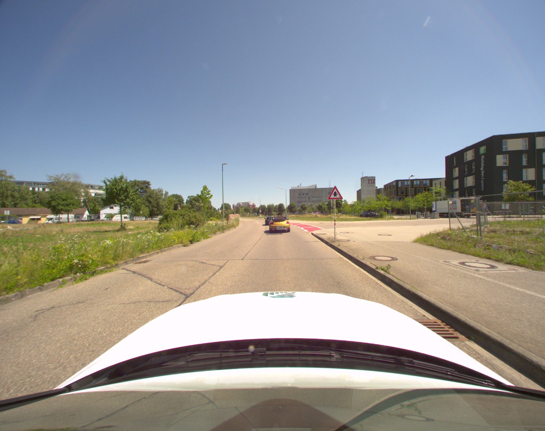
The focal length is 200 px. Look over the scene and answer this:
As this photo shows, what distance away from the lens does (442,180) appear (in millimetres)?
74994

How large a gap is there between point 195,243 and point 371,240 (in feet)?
31.7

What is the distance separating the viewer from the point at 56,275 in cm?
487

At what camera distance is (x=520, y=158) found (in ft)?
132

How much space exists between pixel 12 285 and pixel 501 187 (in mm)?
62909

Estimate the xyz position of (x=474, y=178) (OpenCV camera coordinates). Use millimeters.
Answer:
(45623, -8226, 46970)

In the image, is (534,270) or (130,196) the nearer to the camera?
(534,270)

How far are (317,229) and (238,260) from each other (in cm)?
1337

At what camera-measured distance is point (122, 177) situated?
19.6 metres

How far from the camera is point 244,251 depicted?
27.3 feet

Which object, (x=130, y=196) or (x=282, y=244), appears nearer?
(x=282, y=244)

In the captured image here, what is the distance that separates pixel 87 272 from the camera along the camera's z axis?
5.37 m

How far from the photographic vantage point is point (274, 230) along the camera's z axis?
55.2ft

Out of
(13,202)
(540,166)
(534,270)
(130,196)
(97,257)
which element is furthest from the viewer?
(13,202)

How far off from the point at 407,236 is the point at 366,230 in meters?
4.00

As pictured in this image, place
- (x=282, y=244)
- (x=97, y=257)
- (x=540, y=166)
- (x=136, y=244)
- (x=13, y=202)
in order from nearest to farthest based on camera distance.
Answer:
(x=97, y=257)
(x=136, y=244)
(x=282, y=244)
(x=540, y=166)
(x=13, y=202)

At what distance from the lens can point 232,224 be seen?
2600cm

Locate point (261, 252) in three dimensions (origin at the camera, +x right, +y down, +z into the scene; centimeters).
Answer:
(-58, 150, 819)

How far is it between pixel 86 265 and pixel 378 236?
12.5 meters

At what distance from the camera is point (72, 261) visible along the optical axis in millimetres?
5327

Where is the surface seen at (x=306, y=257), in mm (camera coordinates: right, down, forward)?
(1049, 1490, 7187)

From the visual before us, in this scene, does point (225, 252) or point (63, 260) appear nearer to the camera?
point (63, 260)

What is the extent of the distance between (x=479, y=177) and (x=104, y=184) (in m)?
66.3
